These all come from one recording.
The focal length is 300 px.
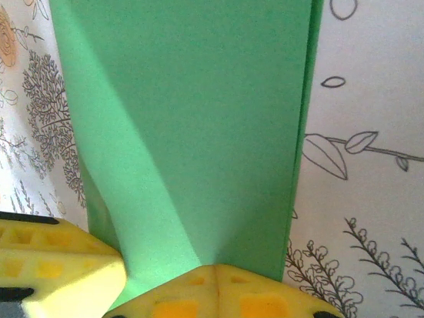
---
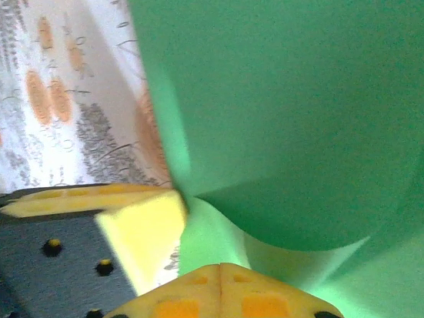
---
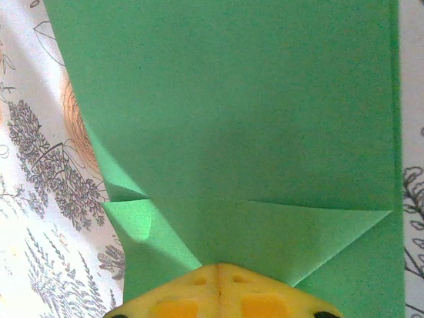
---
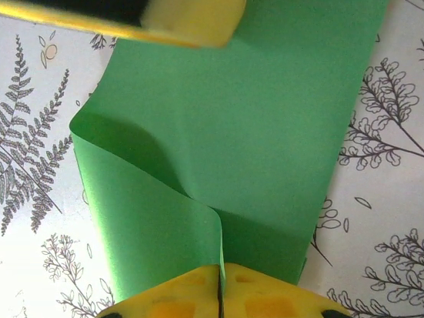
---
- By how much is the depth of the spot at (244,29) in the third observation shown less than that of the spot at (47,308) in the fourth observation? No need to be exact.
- 6cm.
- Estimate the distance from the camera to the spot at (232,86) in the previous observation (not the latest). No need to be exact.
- 7cm.
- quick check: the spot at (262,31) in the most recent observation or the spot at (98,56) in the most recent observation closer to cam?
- The spot at (262,31) in the most recent observation.
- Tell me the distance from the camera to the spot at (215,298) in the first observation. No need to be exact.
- 7cm.
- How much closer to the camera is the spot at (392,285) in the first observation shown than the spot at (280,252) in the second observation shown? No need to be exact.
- 4cm.
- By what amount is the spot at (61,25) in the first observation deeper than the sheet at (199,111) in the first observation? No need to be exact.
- 3cm.
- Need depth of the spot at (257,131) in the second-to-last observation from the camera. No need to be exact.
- 7cm.
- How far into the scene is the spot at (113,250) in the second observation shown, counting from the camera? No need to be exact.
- 10cm.
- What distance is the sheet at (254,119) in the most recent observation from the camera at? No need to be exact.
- 10cm.
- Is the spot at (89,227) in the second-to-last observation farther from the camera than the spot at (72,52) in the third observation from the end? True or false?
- False.
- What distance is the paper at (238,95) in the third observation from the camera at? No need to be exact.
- 7cm.
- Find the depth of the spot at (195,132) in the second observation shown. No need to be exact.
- 11cm.
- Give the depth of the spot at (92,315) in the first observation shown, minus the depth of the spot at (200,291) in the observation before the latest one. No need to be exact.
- 4cm.
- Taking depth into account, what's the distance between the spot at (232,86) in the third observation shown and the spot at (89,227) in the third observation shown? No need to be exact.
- 11cm.
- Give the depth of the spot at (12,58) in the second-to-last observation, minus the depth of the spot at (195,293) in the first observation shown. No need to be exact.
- 6cm.
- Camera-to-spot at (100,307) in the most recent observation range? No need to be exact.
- 11cm.
